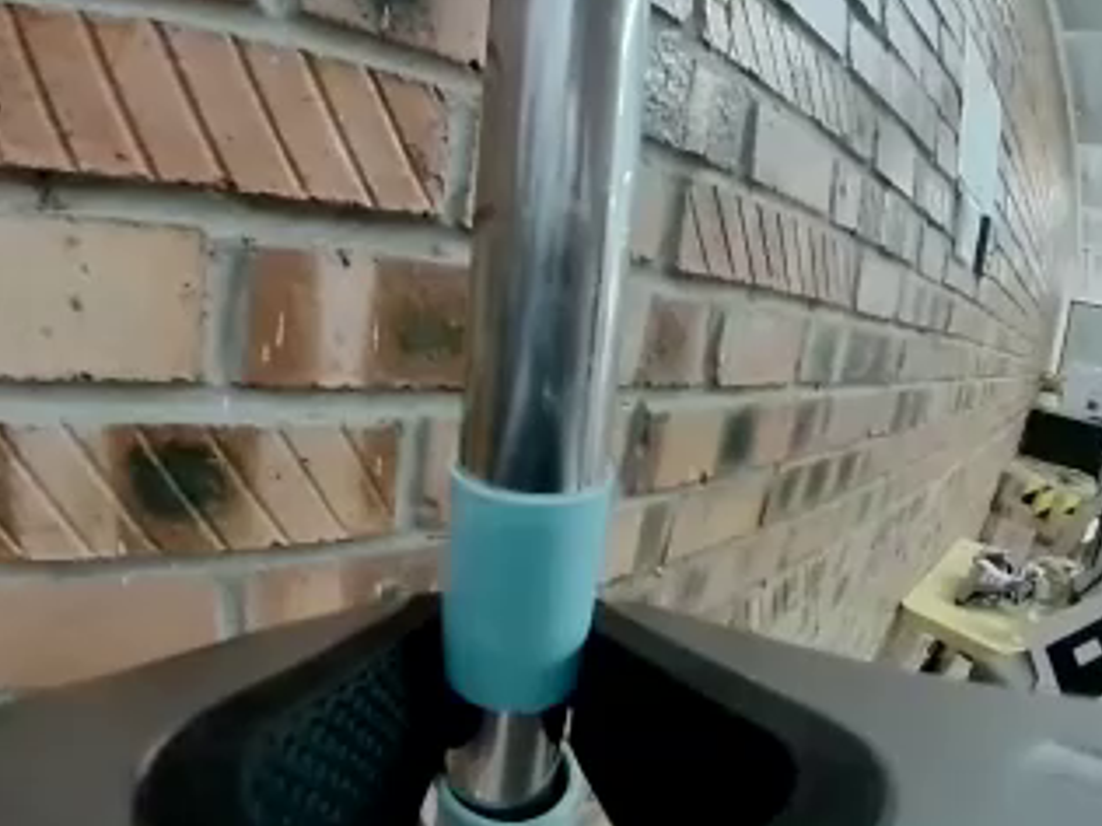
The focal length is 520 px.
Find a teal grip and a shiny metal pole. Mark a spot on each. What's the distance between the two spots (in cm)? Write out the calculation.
Teal grip: at (519, 551), depth ~ 7.3 cm
Shiny metal pole: at (557, 134), depth ~ 6.4 cm
Offset in the image plane ~ 5.7 cm
Depth offset = 7.3 - 6.4 = 0.9 cm
Distance = sqrt(offset in the image plane**2 + depth offset**2) = sqrt(5.7**2 + 0.9**2) = 5.8 cm
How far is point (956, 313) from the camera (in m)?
0.62
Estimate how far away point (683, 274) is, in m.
0.27
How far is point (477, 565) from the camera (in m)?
0.08
